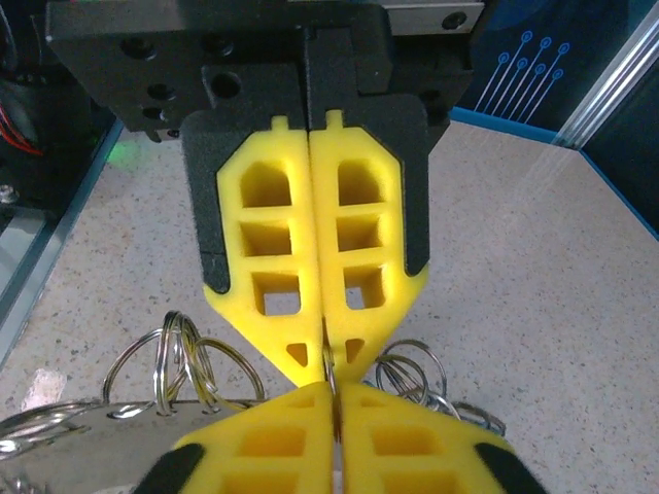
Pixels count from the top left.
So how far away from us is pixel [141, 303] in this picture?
0.279 meters
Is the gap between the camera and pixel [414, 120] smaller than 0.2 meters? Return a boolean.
true
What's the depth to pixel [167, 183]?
0.366 meters
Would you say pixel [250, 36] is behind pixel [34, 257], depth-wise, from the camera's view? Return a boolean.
false
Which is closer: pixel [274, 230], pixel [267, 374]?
pixel [274, 230]
